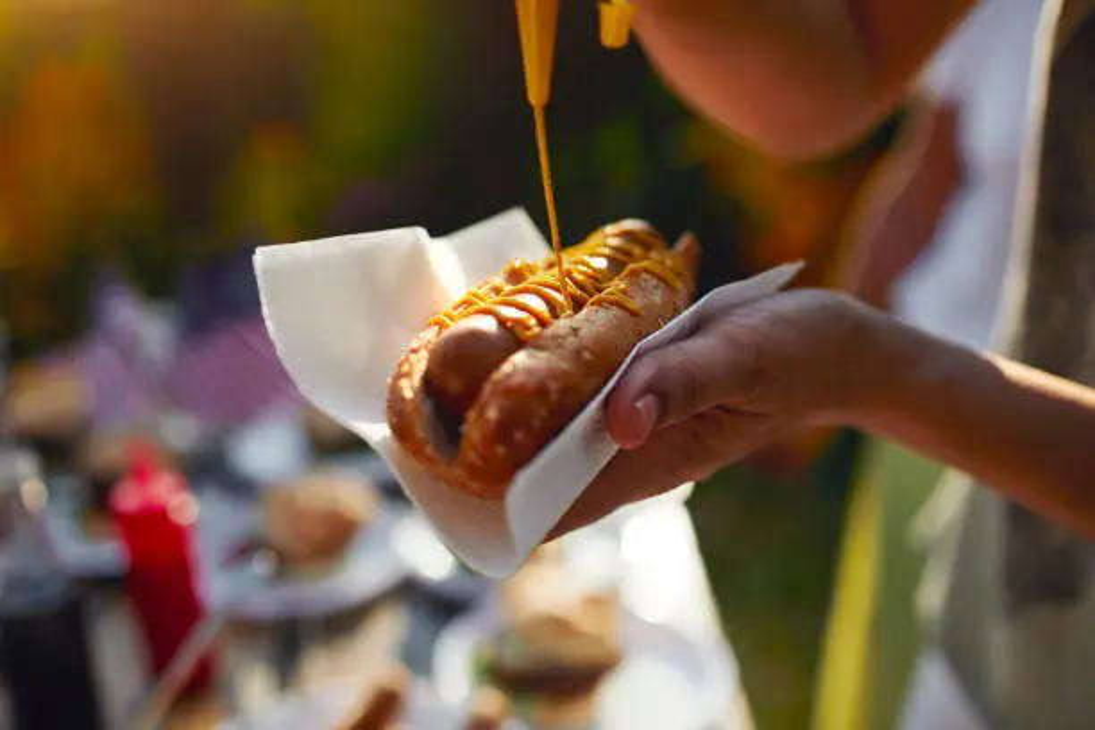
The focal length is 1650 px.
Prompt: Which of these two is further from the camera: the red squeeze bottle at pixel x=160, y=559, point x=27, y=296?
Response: Point x=27, y=296

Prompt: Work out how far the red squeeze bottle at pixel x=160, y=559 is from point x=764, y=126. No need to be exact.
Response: 0.6 m

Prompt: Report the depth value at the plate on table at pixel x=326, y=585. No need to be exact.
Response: 1.4 m

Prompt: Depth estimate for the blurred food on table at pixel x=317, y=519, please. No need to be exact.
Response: 1.5 m

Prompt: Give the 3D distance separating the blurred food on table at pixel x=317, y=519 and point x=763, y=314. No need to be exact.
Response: 0.6 m

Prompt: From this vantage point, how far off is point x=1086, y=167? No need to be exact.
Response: 1.2 m

